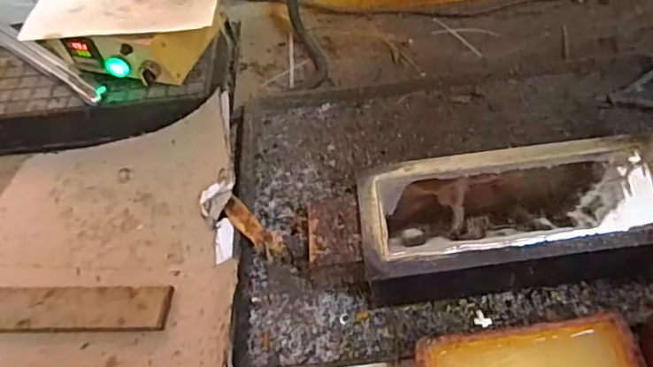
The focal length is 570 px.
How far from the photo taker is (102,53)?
0.822 meters

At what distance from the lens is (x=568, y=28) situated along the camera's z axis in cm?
88.4

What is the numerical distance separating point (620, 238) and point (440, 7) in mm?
547

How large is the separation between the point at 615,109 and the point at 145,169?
2.159 ft

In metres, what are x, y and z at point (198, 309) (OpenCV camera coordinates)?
(-0.143, 0.142, 0.683)

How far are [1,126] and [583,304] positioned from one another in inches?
31.38

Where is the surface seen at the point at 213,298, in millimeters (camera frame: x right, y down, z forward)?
(-126, 130, 679)

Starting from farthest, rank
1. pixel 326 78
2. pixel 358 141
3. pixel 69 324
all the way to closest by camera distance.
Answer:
pixel 326 78, pixel 358 141, pixel 69 324

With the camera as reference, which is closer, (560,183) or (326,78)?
(560,183)

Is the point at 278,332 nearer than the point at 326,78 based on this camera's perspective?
Yes

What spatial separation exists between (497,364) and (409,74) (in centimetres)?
49.1

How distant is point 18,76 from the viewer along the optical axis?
0.898 metres

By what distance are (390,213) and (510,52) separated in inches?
16.69

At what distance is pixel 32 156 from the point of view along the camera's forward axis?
0.879 meters

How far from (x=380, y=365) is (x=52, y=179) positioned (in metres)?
0.542

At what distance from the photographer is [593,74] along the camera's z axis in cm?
80.7

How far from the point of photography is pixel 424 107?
79.5 cm

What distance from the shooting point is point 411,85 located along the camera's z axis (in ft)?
2.713

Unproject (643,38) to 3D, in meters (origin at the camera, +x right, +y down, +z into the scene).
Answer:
(0.506, -0.231, 0.841)

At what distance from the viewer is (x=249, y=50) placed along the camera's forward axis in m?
0.946

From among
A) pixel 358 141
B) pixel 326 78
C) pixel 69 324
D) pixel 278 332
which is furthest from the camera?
pixel 326 78

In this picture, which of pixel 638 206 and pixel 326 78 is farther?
pixel 326 78

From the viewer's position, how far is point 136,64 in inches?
32.11
